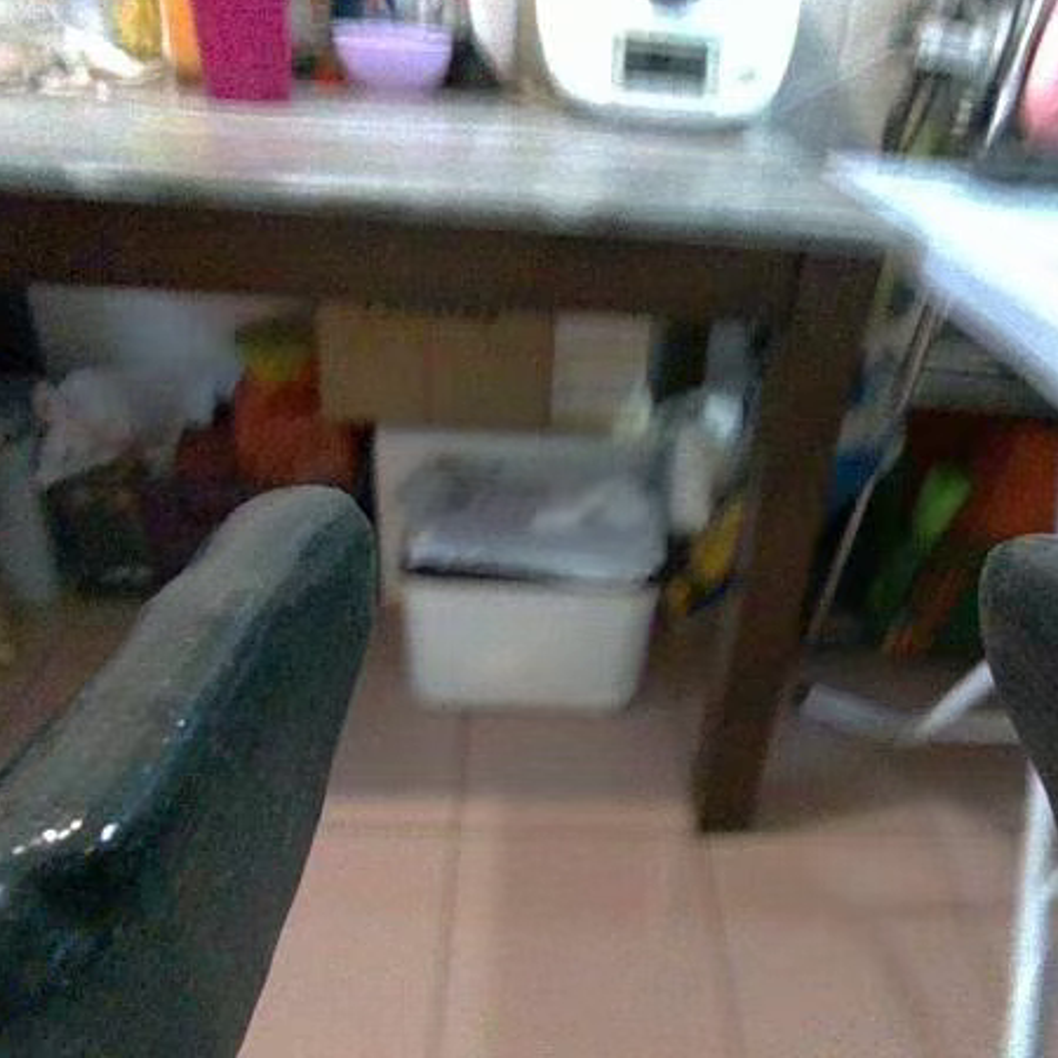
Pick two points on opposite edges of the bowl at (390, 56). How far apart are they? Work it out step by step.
Actual size ≈ 12.3 cm
Endpoints: (337, 52), (447, 62)
Size in the image = √((447 − 337)² + (62 − 52)²) = 110 px
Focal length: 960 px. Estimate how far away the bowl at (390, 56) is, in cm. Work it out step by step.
Distance = focal length × actual size / size in the image = 960 × 12.3 / 110 = 107.3 cm
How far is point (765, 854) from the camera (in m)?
1.07
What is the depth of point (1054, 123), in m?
0.97
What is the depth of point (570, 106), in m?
1.08
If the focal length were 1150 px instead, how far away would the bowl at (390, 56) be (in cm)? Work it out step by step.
Distance = focal length × actual size / size in the image = 1150 × 12.3 / 110 = 128.6 cm
